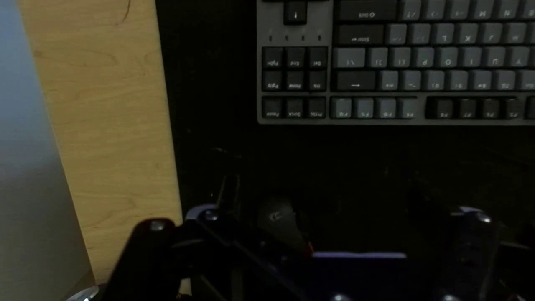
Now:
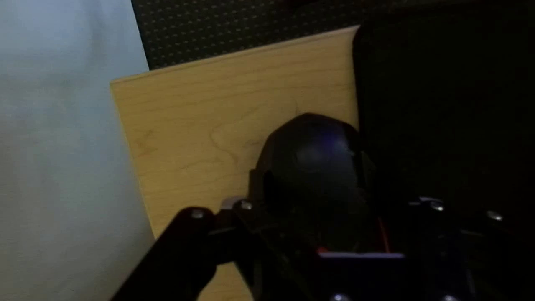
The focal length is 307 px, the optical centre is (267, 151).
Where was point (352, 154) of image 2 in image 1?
moved
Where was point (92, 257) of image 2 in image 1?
[23, 155]
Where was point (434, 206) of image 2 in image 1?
on the gripper
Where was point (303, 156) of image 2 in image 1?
moved
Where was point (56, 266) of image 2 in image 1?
out of view
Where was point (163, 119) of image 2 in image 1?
out of view
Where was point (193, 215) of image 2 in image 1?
on the gripper
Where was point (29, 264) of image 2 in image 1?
out of view
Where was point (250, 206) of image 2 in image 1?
on the gripper
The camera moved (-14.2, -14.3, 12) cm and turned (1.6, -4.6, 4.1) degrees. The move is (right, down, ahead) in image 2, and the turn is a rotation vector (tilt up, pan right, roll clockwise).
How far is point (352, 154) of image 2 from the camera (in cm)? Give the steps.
Same point in image 1: it moved, so can't triangulate
Estimated depth ≈ 14.7 cm
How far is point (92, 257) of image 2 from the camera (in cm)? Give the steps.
Same point in image 1: (23, 155)
Lens distortion: small
Without the rotation = (23, 155) rotated by (-1.6, 4.6, -4.1) degrees = (62, 179)
Disparity in y = 179 − 257 = -78 px
Pixels from centre = 179 − 151 = 28 px
Depth = (focal length × move down − pixels from centre × move ahead) / disparity = (307 × (-14.3) − 28 × 12) / (-78) = (-4390.1 − 336) / (-78) = -4726.1 / (-78) = 60.6 cm
